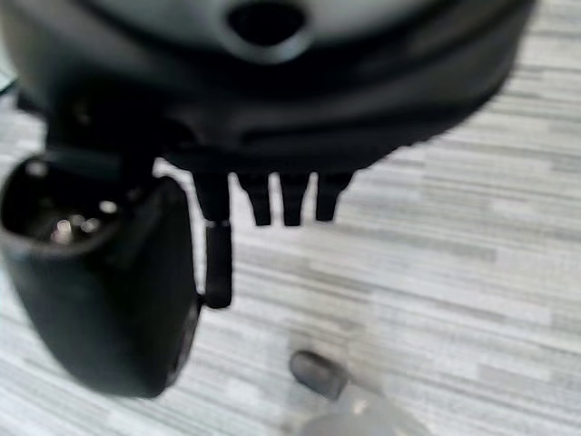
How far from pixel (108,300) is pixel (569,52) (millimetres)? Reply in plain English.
Best guess: 974 mm.

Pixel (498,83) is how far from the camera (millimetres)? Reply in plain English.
It's about 60 mm away.

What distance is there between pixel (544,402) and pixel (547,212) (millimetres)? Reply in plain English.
~357 mm

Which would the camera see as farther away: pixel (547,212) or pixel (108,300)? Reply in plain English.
I'd go with pixel (547,212).

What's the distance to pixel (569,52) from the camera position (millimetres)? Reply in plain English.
611 mm or so.

